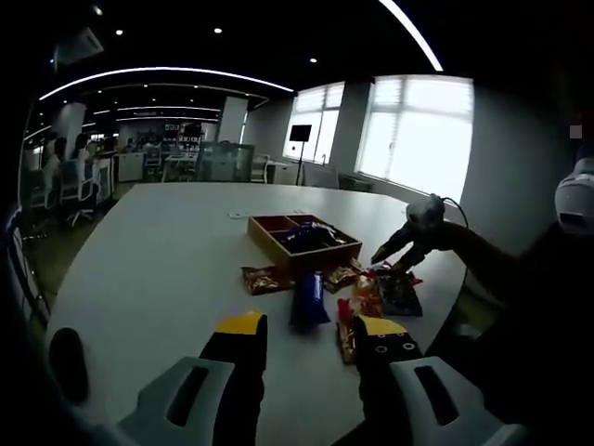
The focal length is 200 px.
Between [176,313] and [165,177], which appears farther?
[165,177]

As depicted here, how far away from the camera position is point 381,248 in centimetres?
42.3

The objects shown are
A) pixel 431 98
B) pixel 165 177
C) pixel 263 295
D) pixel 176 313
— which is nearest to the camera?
pixel 176 313

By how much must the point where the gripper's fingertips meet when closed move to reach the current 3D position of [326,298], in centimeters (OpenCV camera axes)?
(3.3, 7.0, 18.2)

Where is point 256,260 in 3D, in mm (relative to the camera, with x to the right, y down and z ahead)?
(-102, 69, 374)

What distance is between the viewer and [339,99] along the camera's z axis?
3.135m

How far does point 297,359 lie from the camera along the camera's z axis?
0.187 meters

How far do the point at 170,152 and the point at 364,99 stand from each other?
15.354ft

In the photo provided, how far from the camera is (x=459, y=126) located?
163.9 cm

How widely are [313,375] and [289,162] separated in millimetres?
4348

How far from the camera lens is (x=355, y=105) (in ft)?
9.329

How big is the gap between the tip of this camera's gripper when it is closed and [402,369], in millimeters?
82

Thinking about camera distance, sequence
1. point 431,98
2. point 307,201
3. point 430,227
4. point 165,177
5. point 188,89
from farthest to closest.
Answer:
point 188,89 → point 165,177 → point 431,98 → point 307,201 → point 430,227

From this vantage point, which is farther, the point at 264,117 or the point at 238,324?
the point at 264,117

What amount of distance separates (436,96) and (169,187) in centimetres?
309.4

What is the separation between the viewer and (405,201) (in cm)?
238.3

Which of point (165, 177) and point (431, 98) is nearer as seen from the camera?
point (431, 98)

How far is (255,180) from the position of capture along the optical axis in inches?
126.66

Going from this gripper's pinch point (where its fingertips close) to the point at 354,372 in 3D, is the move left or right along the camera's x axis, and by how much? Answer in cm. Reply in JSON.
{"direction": "right", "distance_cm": 5.7}

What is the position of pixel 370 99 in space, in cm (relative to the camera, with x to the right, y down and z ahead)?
(104.1, -208.3, 261.9)

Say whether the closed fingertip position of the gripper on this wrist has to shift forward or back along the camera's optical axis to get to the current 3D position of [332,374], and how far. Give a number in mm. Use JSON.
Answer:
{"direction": "forward", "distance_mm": 47}

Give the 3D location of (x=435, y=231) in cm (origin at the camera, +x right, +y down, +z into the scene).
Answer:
(26.6, 1.2, 34.3)

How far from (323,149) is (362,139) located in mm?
915

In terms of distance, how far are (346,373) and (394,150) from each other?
287.8 cm

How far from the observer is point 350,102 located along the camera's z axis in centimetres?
291.5

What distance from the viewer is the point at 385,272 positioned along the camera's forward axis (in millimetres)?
361

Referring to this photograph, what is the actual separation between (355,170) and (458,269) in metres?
2.730
